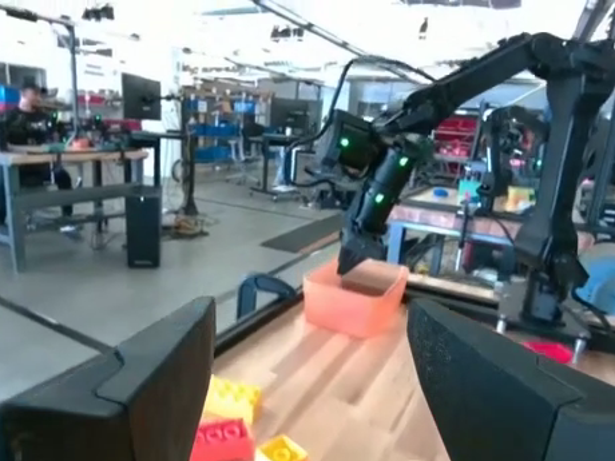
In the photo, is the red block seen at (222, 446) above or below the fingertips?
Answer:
below
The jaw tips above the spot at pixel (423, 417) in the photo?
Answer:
yes
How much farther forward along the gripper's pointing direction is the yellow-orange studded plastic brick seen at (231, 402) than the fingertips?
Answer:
26.8 cm
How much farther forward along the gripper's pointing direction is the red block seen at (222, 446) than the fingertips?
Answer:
19.7 cm
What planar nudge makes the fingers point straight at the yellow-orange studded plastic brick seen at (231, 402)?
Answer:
left by 6.2 cm, down by 25.1 cm
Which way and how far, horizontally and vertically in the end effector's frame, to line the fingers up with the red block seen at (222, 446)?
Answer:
left by 6.2 cm, down by 23.9 cm
